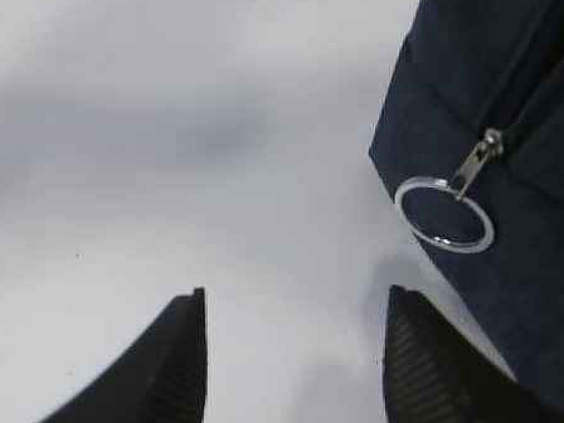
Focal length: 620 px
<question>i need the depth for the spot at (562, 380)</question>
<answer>I'd estimate 180 mm.</answer>
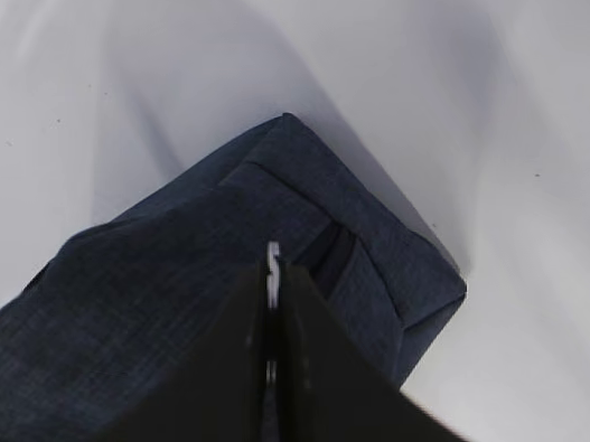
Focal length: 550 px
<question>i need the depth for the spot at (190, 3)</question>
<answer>I'd estimate 295 mm.</answer>
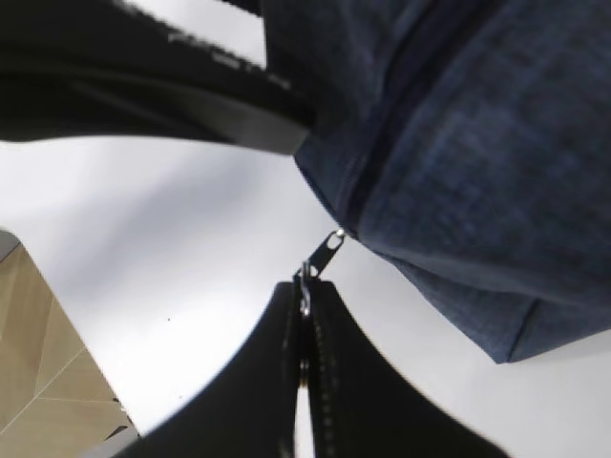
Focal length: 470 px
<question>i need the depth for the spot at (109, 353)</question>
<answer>I'd estimate 268 mm.</answer>
